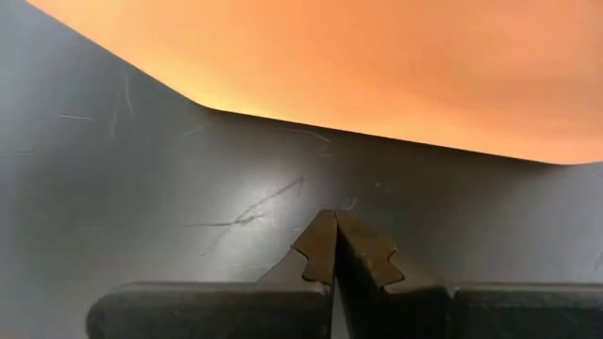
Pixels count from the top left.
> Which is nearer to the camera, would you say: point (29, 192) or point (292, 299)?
Point (292, 299).
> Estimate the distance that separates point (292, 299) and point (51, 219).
18.5 cm.
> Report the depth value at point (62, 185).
16.6 cm.
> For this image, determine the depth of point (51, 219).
16.2 cm.
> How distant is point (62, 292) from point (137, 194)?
6.0 cm.
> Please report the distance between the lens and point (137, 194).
16.2 cm.
